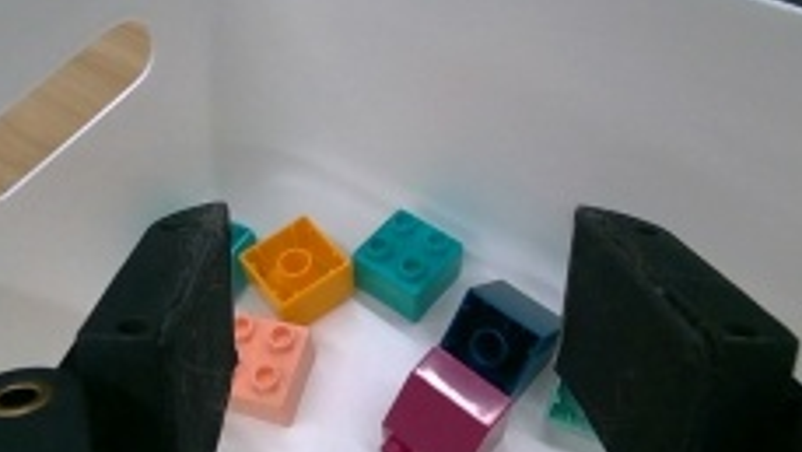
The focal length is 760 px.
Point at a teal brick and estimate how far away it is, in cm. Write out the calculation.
Pixel: (408, 261)
Edge pixels: (367, 238), (446, 289)
Span in the image = sqrt((446 - 367)**2 + (289 - 238)**2) = 94 px
Physical span ~ 3.6 cm
Depth = focal length * physical span / span in the image = 760 * 3.6 / 94 = 29.1 cm
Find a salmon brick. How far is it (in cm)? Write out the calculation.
Pixel: (274, 359)
Edge pixels: (267, 421), (276, 320)
Span in the image = sqrt((276 - 267)**2 + (421 - 320)**2) = 101 px
Physical span ~ 3.6 cm
Depth = focal length * physical span / span in the image = 760 * 3.6 / 101 = 27.1 cm
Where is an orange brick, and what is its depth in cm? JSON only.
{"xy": [299, 264], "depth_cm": 29.7}
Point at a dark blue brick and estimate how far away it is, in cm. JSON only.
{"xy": [499, 334], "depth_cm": 26.4}
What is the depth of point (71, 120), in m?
0.397
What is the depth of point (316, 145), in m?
0.329
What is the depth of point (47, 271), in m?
0.276
